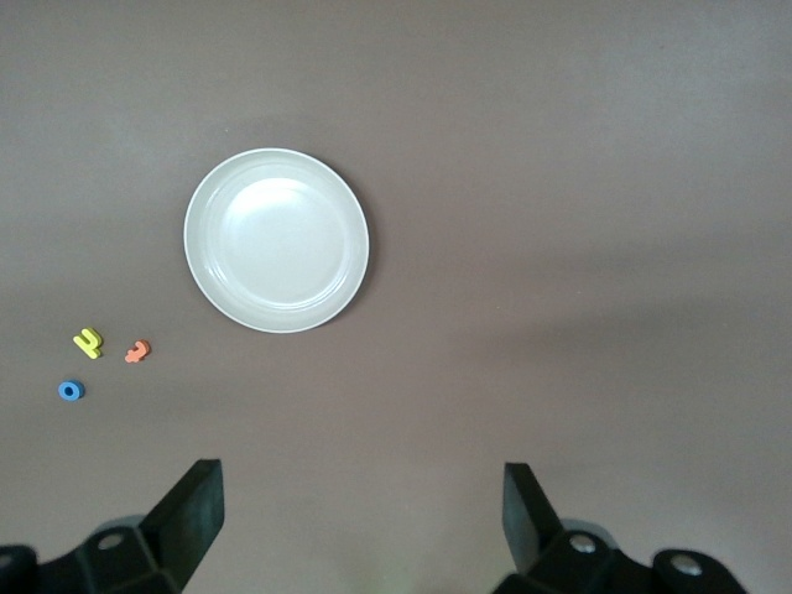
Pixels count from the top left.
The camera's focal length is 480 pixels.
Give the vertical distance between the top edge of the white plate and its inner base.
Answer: 2 cm
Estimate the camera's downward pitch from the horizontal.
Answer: 76°
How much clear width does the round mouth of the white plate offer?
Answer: 19 cm
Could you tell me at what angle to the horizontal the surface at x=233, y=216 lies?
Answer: 6°
